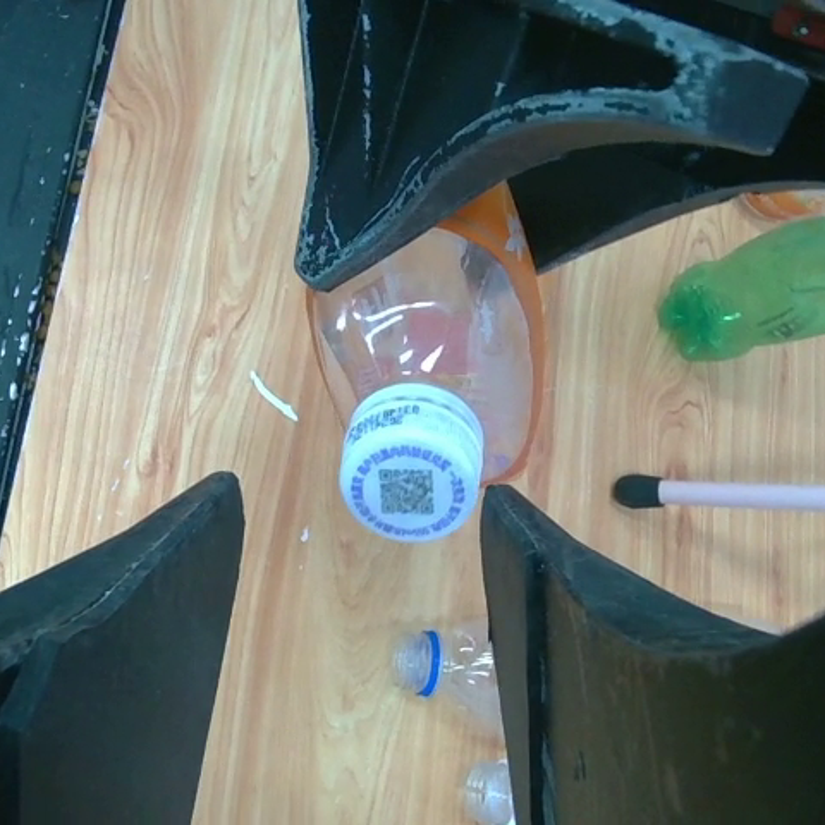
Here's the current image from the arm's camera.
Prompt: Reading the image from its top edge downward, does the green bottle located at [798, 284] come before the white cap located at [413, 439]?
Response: yes

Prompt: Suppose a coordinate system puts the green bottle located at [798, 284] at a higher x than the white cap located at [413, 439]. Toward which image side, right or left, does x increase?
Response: right

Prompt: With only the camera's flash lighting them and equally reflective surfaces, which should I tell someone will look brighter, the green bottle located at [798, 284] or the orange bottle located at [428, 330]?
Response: the orange bottle

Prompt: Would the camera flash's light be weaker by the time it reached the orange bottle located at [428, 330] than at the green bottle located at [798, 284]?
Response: no

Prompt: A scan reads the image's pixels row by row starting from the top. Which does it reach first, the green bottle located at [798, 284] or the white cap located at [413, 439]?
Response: the green bottle

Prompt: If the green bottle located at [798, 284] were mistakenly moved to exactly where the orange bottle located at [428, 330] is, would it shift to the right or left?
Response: left

